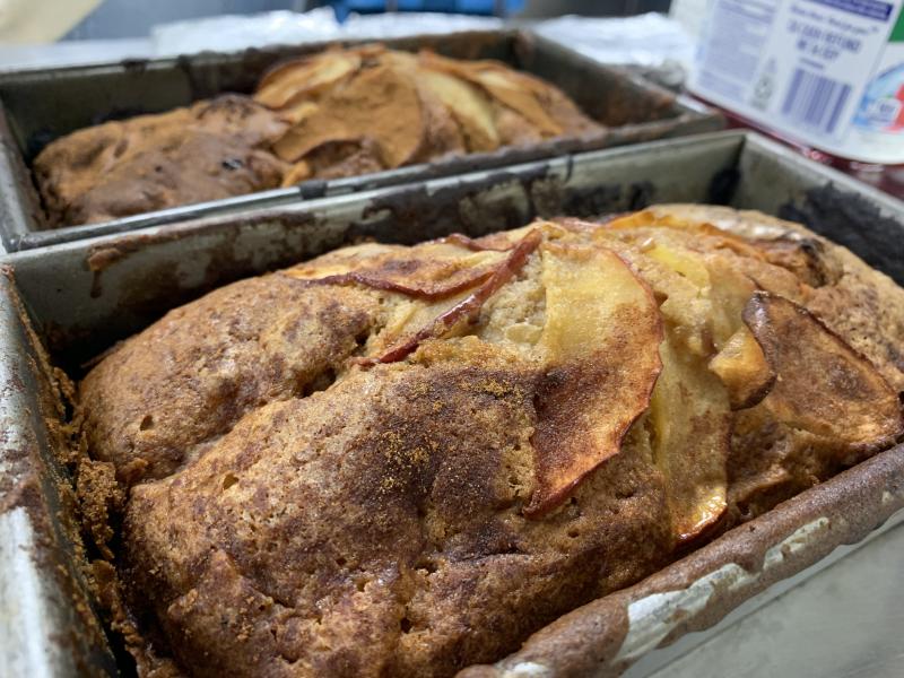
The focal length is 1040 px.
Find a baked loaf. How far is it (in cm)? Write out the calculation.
Location: (300, 131)
Edges: (37, 181), (553, 86)
Size in pixels = √((553 − 37)² + (181 − 86)²) = 525 px
Real size ≈ 18.9 cm
Depth = focal length × real size ÷ size in pixels = 1040 × 18.9 ÷ 525 = 37.4 cm
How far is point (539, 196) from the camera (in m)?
0.343
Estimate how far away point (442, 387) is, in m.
0.248
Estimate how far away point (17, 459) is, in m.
0.231
